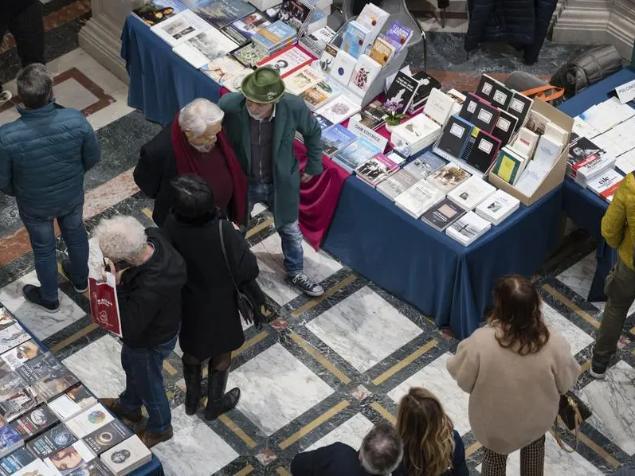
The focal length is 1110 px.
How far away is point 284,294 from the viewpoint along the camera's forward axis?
23.3ft

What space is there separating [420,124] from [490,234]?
0.94m

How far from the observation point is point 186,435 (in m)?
6.25

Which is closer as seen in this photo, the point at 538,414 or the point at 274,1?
the point at 538,414

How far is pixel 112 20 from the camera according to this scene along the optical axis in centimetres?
853

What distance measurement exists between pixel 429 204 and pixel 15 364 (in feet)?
8.43

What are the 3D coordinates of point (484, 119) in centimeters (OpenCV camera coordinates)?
(103, -73, 687)

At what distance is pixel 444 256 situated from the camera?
6.53 meters

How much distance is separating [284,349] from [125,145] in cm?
224

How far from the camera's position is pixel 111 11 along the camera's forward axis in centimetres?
846

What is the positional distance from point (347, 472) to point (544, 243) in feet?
10.2

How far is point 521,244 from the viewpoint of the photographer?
683 cm

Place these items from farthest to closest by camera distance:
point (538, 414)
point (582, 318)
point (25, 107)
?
1. point (582, 318)
2. point (25, 107)
3. point (538, 414)

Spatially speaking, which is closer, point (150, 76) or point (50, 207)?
point (50, 207)

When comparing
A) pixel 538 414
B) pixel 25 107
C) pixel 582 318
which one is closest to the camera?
pixel 538 414

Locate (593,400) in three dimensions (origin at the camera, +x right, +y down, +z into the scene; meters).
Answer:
(1.61, 0.95, 6.53)

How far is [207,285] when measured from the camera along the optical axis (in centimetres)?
540

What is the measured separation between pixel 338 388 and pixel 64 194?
1.93m

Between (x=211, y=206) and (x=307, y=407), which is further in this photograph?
(x=307, y=407)

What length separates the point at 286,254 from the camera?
23.0 feet

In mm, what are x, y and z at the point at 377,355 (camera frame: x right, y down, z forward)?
(362, 712, 6752)

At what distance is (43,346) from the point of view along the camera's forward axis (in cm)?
572

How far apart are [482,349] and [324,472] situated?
882 millimetres
